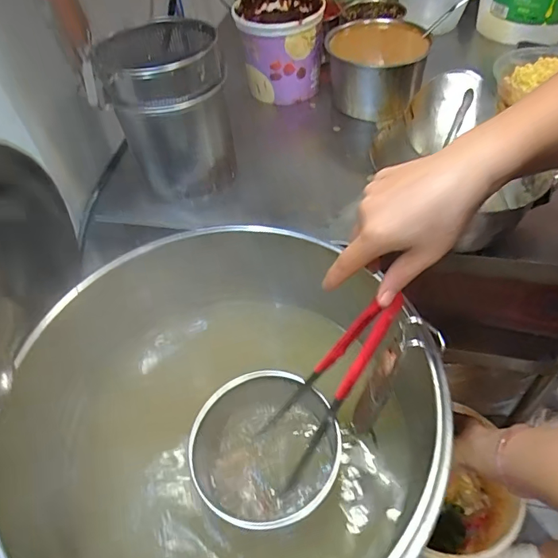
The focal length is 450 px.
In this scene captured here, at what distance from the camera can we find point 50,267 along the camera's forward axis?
70.9cm

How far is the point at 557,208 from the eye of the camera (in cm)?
58.8

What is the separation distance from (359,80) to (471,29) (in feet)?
1.385

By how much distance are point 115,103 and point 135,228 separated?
0.570 ft

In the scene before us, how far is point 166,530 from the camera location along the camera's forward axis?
0.495 metres

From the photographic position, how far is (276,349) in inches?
25.67

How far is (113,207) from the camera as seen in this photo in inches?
25.92

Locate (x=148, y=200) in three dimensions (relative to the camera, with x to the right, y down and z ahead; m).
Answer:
(-0.186, -0.114, 0.655)

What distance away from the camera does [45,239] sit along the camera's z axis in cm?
67.8

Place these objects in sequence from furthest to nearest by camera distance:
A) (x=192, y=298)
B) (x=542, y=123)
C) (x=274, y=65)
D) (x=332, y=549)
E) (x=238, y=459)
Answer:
(x=274, y=65)
(x=192, y=298)
(x=238, y=459)
(x=332, y=549)
(x=542, y=123)

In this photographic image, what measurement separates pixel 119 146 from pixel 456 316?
0.599 meters

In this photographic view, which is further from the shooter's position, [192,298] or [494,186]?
[192,298]

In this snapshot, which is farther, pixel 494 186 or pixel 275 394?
pixel 275 394

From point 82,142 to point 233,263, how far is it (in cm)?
28.0

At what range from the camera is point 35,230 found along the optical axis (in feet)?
2.179

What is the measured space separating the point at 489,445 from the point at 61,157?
68.2 centimetres

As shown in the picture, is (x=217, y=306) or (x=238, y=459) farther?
(x=217, y=306)

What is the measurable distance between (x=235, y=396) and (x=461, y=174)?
0.367 metres

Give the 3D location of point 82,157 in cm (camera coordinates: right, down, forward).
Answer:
(-29.2, -18.2, 68.2)

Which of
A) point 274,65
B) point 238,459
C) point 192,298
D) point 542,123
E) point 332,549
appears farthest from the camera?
point 274,65

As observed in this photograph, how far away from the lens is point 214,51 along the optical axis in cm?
53.1

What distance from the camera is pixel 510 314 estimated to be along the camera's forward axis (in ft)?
2.432

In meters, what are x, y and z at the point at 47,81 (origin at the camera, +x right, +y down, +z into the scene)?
(-0.291, -0.249, 0.578)
